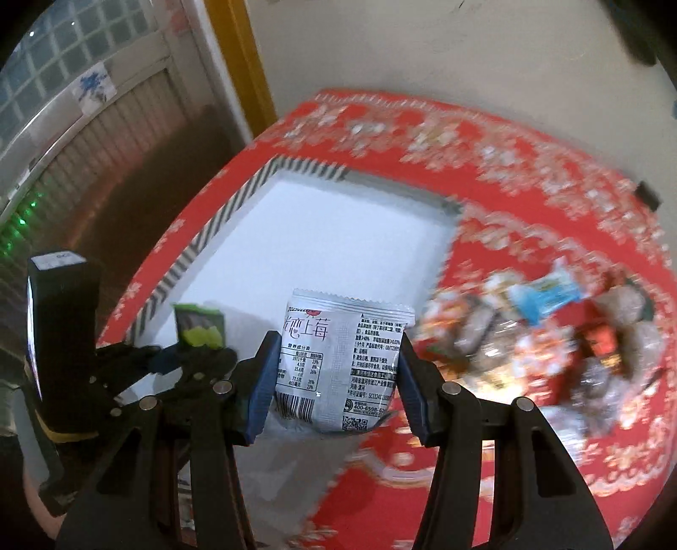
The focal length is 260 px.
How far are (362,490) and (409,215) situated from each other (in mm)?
240

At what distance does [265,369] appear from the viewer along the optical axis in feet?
0.29

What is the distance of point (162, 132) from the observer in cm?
39.6

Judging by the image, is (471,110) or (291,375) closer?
(291,375)

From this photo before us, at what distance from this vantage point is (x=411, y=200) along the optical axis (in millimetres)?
227

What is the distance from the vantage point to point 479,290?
0.21 m

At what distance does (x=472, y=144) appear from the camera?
31.8 cm

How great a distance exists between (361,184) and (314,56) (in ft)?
1.50

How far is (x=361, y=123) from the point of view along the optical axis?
37.4 centimetres

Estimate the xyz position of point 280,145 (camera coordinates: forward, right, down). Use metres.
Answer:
(0.370, -0.087, -0.208)

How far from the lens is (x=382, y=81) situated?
17.41 inches

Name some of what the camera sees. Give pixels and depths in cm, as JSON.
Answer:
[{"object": "blue packet", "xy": [544, 298], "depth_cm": 16.8}, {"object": "red floral tablecloth", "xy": [487, 140], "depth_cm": 32.2}, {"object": "box", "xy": [237, 207], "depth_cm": 27.1}]

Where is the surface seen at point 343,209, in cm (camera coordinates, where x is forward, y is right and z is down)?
(26.7, 0.9, -7.1)

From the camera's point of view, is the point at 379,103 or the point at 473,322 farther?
the point at 379,103

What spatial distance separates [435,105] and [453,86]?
2.98 inches

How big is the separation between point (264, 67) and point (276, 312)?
648mm

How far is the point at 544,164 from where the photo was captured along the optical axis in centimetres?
28.4

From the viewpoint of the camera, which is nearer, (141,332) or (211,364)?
(211,364)
